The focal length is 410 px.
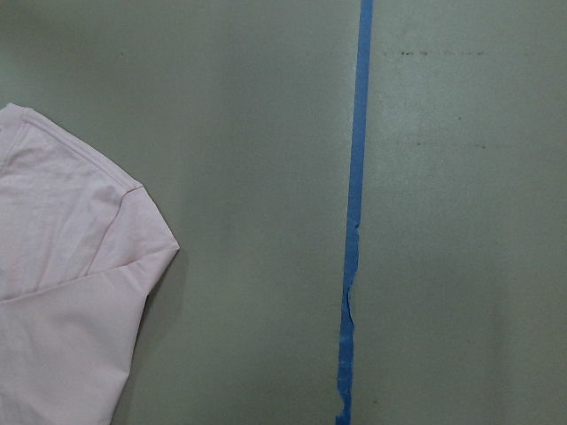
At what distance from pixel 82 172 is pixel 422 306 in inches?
11.43

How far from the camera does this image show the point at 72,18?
1.280 feet

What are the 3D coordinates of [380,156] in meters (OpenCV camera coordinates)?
(0.074, -0.042, 0.317)

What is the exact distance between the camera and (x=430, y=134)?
1.038 ft

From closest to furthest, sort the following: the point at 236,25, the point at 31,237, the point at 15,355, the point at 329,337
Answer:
the point at 329,337, the point at 15,355, the point at 31,237, the point at 236,25

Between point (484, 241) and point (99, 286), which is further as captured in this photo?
point (99, 286)

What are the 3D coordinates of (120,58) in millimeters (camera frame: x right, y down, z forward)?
(-148, -138, 371)

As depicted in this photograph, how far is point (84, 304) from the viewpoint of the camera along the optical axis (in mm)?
313

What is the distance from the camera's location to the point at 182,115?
0.348m

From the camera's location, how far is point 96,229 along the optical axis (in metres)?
0.330

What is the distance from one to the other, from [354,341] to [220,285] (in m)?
0.106

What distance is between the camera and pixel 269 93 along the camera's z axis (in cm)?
34.3

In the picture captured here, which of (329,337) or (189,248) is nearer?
(329,337)

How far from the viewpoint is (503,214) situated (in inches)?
11.58

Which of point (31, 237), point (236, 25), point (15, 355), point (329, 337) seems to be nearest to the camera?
point (329, 337)

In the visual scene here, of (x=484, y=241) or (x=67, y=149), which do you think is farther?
(x=67, y=149)

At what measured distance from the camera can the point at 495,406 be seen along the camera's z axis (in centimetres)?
26.5

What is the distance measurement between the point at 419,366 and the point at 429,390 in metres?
0.016

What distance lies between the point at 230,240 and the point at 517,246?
0.681 feet

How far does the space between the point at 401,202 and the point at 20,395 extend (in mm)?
319

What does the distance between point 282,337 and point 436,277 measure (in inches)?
4.62

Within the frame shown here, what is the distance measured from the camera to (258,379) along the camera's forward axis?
0.288m

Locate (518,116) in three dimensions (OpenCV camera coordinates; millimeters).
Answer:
(178, -72, 311)
